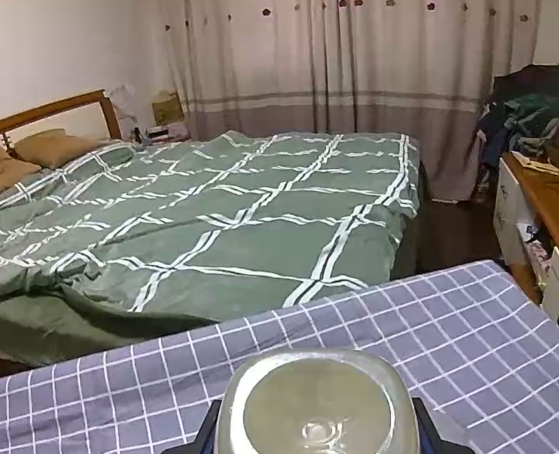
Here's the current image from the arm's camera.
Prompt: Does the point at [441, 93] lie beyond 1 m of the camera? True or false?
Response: true

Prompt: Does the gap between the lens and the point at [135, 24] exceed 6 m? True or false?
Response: false

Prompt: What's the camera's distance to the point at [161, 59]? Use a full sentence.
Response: The camera sees the point at [161, 59] at a depth of 3.26 m.

